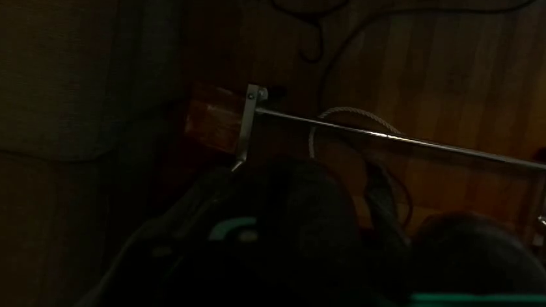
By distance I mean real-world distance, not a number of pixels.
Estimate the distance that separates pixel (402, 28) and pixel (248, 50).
Approx. 388 mm
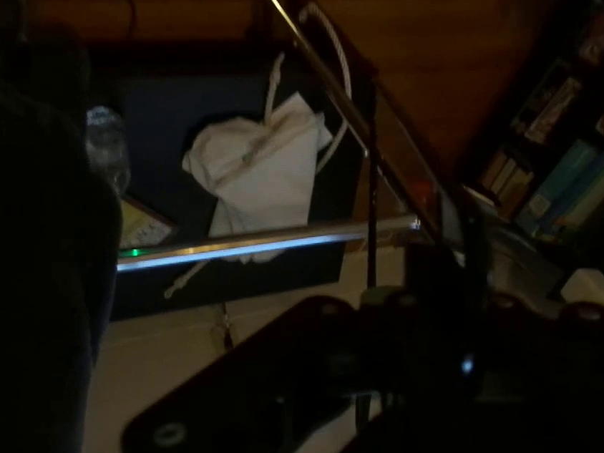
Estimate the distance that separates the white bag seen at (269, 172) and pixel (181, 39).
Approx. 554 mm
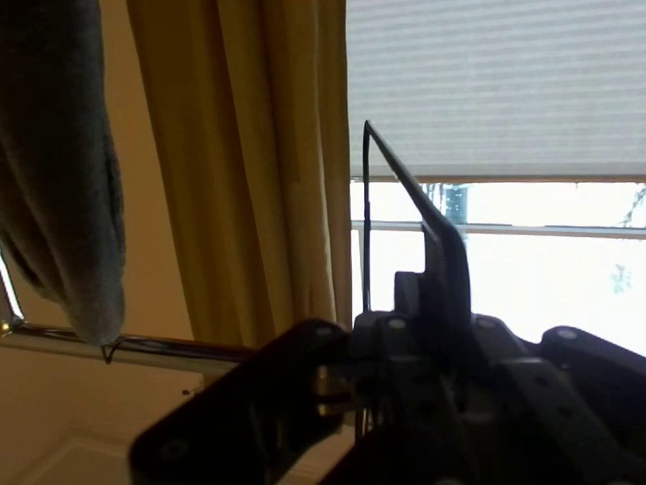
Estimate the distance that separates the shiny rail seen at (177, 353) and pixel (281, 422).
Approx. 316 mm
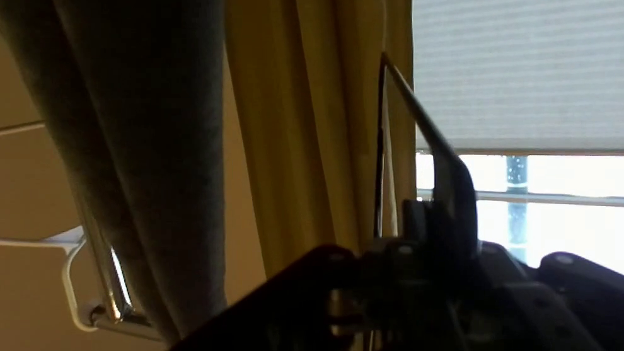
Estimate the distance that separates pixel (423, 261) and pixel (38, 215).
Approx. 554 mm
